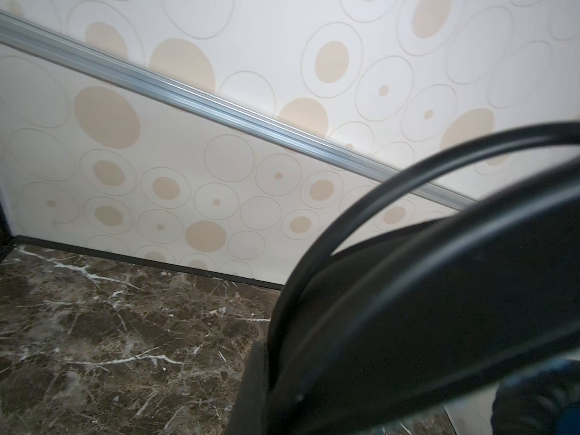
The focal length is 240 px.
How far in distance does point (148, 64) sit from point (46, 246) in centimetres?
47.2

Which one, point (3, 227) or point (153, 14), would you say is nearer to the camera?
point (153, 14)

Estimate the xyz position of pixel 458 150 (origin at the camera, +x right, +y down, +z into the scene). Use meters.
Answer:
(0.045, -0.017, 0.069)

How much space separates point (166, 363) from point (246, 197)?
0.362 meters

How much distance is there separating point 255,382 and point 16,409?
21.52 inches

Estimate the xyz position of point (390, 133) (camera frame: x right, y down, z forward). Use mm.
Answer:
(203, -159, 513)

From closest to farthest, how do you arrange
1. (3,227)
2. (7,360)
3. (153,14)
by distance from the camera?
(153,14) < (7,360) < (3,227)

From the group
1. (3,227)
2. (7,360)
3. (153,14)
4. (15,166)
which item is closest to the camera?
(153,14)

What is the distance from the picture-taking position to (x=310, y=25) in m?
0.378

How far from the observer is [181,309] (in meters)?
0.562

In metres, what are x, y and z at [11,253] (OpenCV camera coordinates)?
(-0.595, 0.071, 0.479)

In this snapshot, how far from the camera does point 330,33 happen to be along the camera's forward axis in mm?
387

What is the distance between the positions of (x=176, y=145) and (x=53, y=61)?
8.06 inches

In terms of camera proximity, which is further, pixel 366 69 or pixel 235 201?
pixel 235 201

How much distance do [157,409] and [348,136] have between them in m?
0.600

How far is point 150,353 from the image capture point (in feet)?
1.557

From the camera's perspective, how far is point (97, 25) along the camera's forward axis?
1.087 feet

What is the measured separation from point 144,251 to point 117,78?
15.90 inches

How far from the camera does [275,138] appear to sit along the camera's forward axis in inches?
17.59

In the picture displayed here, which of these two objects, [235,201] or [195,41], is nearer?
[195,41]

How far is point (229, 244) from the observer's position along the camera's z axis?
2.134ft

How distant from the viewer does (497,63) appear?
456mm

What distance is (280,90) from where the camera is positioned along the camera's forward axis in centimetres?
42.8
